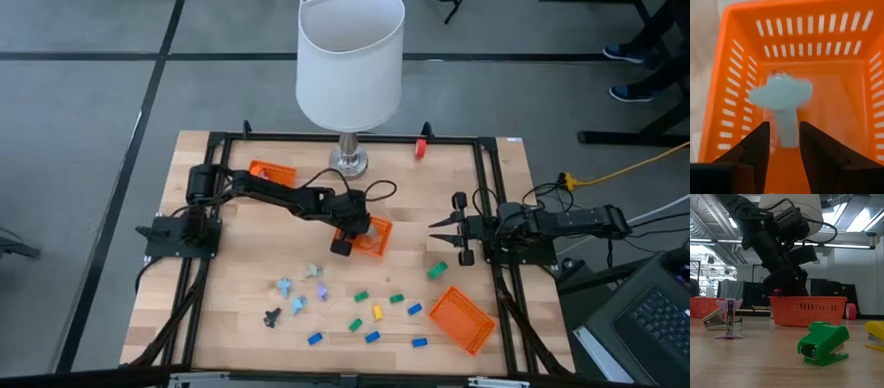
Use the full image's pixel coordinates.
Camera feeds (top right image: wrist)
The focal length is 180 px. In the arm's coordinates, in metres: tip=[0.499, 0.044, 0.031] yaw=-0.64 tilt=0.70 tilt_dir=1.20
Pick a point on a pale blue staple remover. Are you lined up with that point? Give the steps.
Pale blue staple remover: pixel (783, 101)
Spot straight below the gripper: (784, 130)
Gap right in the image ≈ 0.003 m
Gap up in the image ≈ 0.012 m
Image right, in the arm's axes = (cos(yaw), sin(yaw)) = (cos(-0.64), sin(-0.64)) = (0.802, -0.597)
Image up, in the arm's axes = (-sin(yaw), cos(yaw)) = (0.597, 0.802)
Move = gap right × image right + gap up × image up = 0.003 × (0.802, -0.597) + 0.012 × (0.597, 0.802) = (0.010, 0.008) m
New position = tip + move = (0.499, 0.044) + (0.010, 0.008) = (0.509, 0.052) m
Length of the move = √(0.010² + 0.008²) = 0.013 m
Lined up (within 0.02 m)? 0.013 < 0.02, so yes
